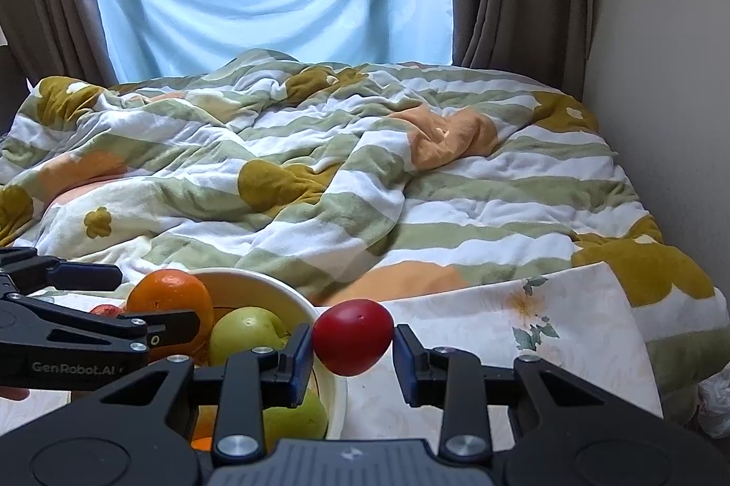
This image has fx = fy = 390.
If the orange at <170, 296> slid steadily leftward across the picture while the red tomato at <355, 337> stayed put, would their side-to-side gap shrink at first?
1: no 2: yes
1
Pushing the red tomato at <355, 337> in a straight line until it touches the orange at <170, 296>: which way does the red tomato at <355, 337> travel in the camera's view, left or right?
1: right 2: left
2
